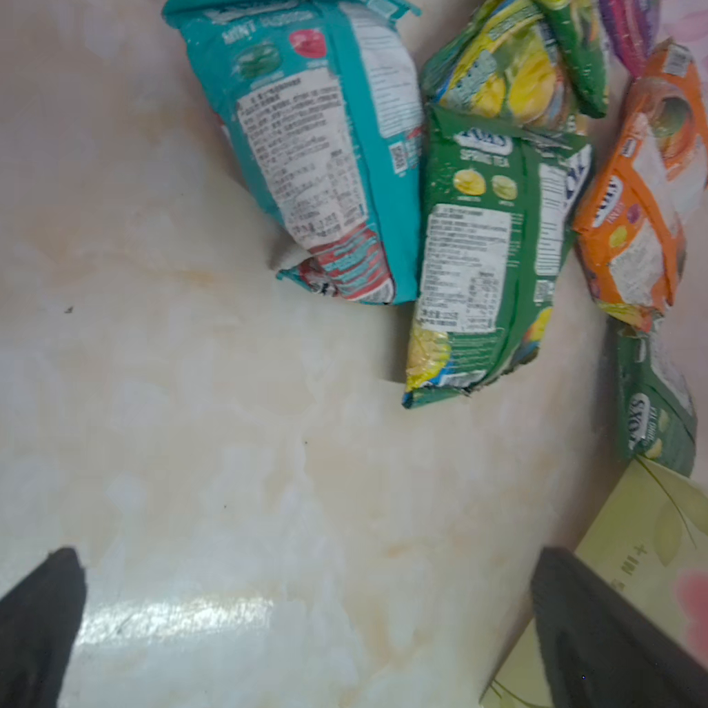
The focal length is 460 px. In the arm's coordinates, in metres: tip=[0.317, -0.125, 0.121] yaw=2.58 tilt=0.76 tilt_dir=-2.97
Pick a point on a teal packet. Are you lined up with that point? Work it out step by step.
Teal packet: at (302, 64)
Spot straight below the gripper: (148, 447)
Gap right in the image: about 0.046 m
Gap up in the image: about 0.140 m
Image right, in the arm's axes = (cos(yaw), sin(yaw)) = (cos(2.58), sin(2.58)) = (-0.846, 0.533)
Image up, in the arm's axes = (-sin(yaw), cos(yaw)) = (-0.533, -0.846)
Move = gap right * image right + gap up * image up = 0.046 * (-0.846, 0.533) + 0.140 * (-0.533, -0.846) = (-0.114, -0.094) m
Goal = tip + move = (0.317, -0.125) + (-0.114, -0.094) = (0.203, -0.219) m
Distance to move = sqrt((-0.114)^2 + (-0.094)^2) = 0.148 m
Lined up (within 0.02 m)? 0.148 >= 0.02, so no
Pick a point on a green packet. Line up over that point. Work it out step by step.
Green packet: at (504, 176)
Spot straight below the gripper: (148, 447)
Gap right in the image: about 0.168 m
Gap up in the image: about 0.116 m
Image right, in the arm's axes = (cos(yaw), sin(yaw)) = (cos(2.58), sin(2.58)) = (-0.846, 0.533)
Image up, in the arm's axes = (-sin(yaw), cos(yaw)) = (-0.533, -0.846)
Move = gap right * image right + gap up * image up = 0.168 * (-0.846, 0.533) + 0.116 * (-0.533, -0.846) = (-0.204, -0.009) m
Goal = tip + move = (0.317, -0.125) + (-0.204, -0.009) = (0.113, -0.134) m
Distance to move = sqrt((-0.204)^2 + (-0.009)^2) = 0.204 m
Already lined up (within 0.02 m)? 0.204 >= 0.02, so no
